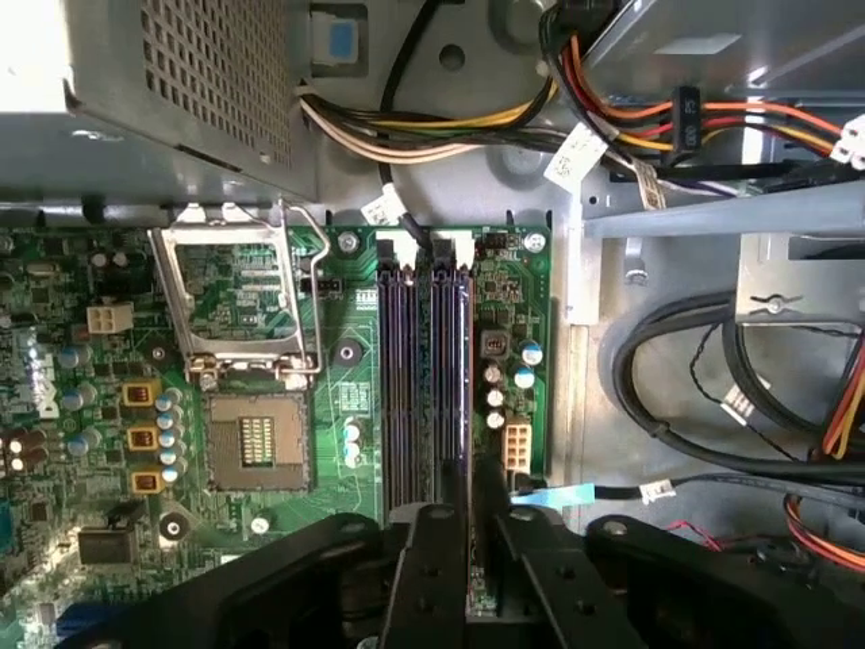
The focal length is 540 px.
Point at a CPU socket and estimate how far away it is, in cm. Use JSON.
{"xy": [252, 438], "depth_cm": 21.8}
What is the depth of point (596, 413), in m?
0.235
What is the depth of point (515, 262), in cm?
21.0
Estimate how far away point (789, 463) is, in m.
0.209
